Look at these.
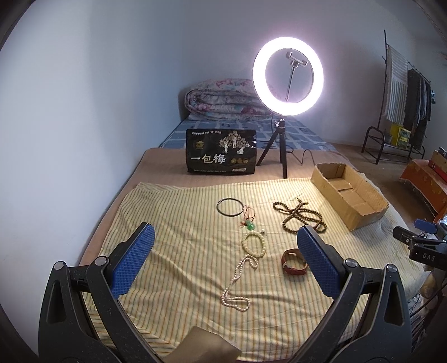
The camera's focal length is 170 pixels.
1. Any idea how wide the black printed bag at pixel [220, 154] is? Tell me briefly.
Around 14.8 cm across.
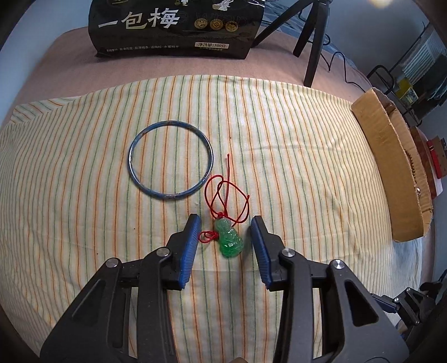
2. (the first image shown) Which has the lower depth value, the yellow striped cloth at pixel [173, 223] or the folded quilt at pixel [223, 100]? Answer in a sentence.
The nearer one is the yellow striped cloth.
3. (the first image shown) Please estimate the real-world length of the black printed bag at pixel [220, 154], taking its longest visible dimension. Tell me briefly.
Around 23.6 cm, longest side.
